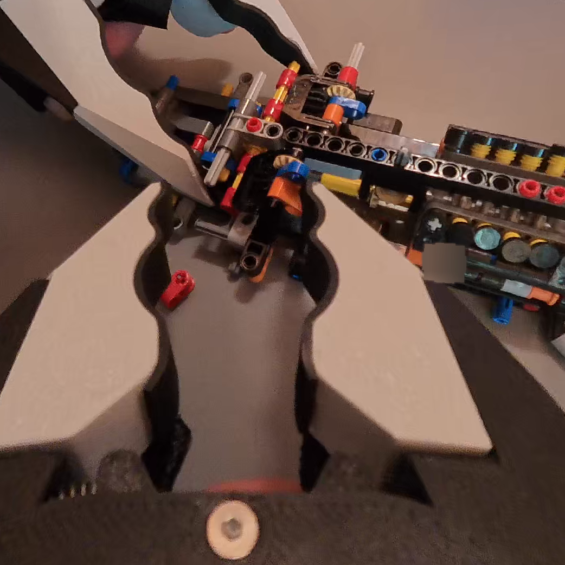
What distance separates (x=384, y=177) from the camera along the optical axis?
0.158 meters

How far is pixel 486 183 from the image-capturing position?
0.148 m

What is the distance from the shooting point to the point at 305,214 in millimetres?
128

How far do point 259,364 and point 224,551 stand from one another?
116 millimetres

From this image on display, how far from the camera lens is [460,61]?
0.210 m

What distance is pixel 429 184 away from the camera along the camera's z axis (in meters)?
0.153

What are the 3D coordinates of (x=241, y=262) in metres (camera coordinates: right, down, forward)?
(-0.016, -0.009, 0.165)

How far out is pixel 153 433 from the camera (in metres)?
0.076

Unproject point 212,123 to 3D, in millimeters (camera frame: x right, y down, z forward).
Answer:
(-33, -75, 194)

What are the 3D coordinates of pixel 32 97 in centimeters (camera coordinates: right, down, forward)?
(-10.2, -7.5, 16.0)

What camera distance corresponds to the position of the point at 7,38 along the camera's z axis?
0.419ft

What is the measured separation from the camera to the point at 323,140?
16.1 cm

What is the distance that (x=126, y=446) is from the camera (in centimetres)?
7.0
